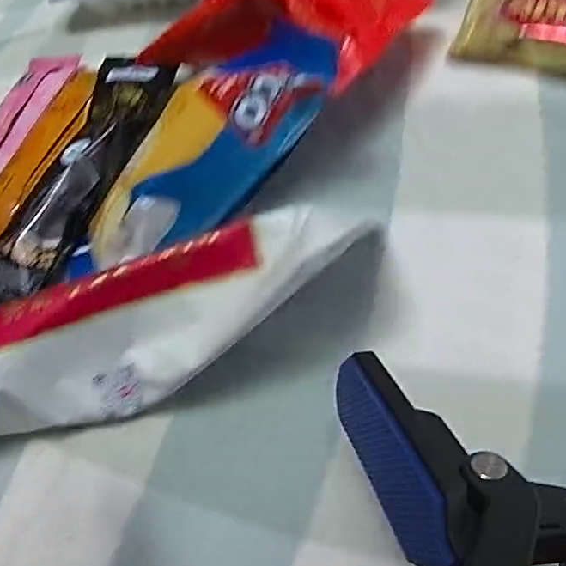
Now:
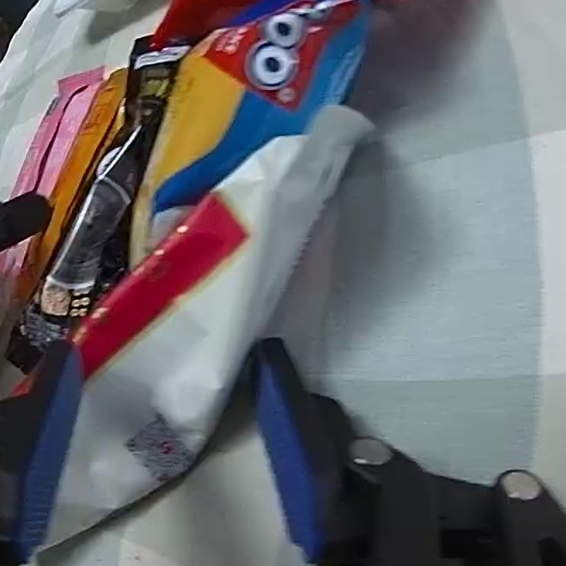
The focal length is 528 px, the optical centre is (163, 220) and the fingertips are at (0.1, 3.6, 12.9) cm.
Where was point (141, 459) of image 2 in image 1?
[99, 394]
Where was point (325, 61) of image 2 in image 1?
[287, 120]
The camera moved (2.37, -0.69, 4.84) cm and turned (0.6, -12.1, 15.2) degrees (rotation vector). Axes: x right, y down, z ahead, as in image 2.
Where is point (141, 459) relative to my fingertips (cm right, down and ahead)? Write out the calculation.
Match in image 1: (99, 394)
Lens distortion: too large to triangulate
Estimated depth: about 12.7 cm
Right of the camera: about -0.6 cm
Down from the camera: about 6.2 cm
Offset = (right, down, depth) - fingertips = (-0.6, 6.2, 12.7) - (0.1, 3.6, 12.9) = (-0.7, 2.6, -0.2) cm
If I closed now, would that point be between the fingertips? no
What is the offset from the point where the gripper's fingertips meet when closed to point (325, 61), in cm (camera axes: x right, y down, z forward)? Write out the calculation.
Match in image 1: (287, 120)
Lens distortion: too large to triangulate
Estimated depth: about 11.5 cm
Right of the camera: about 3.8 cm
Down from the camera: about -3.7 cm
Offset = (right, down, depth) - fingertips = (3.8, -3.7, 11.5) - (0.1, 3.6, 12.9) = (3.7, -7.3, -1.4) cm
If I closed now, would that point be between the fingertips? no
